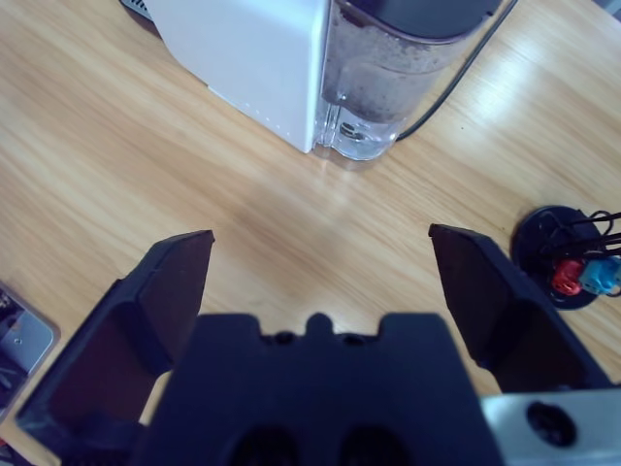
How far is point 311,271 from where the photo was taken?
0.283 m

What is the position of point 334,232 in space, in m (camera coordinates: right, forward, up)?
(0.016, 0.290, 0.014)

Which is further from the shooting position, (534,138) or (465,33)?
(534,138)

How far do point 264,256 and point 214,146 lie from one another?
0.410 ft

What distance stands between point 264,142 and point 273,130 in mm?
15

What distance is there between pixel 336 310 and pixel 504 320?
0.686ft

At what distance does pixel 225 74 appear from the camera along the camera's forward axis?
255 millimetres

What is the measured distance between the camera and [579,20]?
354 mm

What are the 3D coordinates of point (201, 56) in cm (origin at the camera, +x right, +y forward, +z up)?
(-10.5, 25.5, 16.9)

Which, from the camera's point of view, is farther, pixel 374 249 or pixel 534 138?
pixel 534 138

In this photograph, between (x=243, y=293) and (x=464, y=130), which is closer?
(x=243, y=293)

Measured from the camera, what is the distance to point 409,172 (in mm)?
307

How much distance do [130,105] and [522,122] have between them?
42.6 centimetres

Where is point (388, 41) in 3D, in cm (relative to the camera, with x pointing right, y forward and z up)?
(3.5, 14.2, 10.2)

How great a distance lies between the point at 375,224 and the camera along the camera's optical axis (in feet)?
0.969

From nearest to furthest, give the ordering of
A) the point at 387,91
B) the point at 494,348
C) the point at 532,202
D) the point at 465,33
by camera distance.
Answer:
the point at 494,348 → the point at 465,33 → the point at 387,91 → the point at 532,202

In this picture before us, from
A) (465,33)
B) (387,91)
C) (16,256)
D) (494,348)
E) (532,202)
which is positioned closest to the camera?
(494,348)

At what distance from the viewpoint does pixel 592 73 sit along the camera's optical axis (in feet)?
1.125

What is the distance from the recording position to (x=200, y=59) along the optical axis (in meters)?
0.260

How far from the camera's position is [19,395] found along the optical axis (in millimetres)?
244

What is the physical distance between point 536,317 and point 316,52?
0.176m

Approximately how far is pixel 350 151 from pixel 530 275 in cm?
22.2

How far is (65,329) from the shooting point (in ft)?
0.843
